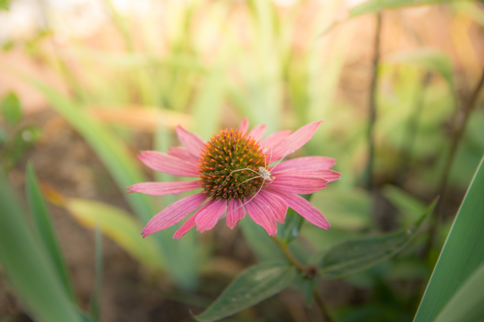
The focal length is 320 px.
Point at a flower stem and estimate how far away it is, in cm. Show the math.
Position in the image: (373, 105)
Edges: (368, 188), (379, 11)
Apparent size = √((379 - 368)² + (188 - 11)²) = 177 px
Real size ≈ 11.9 cm
Depth = focal length · real size / apparent size = 320 · 11.9 / 177 = 21.5 cm
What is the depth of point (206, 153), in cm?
14.2
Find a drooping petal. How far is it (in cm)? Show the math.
Position in the image: (163, 187)
Edges: (126, 188), (200, 186)
Apparent size = √((200 - 126)² + (188 - 186)²) = 74 px
Real size ≈ 3.1 cm
Depth = focal length · real size / apparent size = 320 · 3.1 / 74 = 13.4 cm
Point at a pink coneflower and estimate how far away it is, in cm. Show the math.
Position in the image: (238, 178)
Edges: (126, 187), (339, 173)
Apparent size = √((339 - 126)² + (187 - 173)²) = 213 px
Real size ≈ 9.2 cm
Depth = focal length · real size / apparent size = 320 · 9.2 / 213 = 13.8 cm
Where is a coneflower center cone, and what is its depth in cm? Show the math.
Position in the image: (229, 161)
Edges: (225, 199), (237, 130)
Apparent size = √((237 - 225)² + (199 - 130)²) = 70 px
Real size ≈ 3.1 cm
Depth = focal length · real size / apparent size = 320 · 3.1 / 70 = 14.2 cm
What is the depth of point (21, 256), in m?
0.091
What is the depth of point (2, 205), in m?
0.088
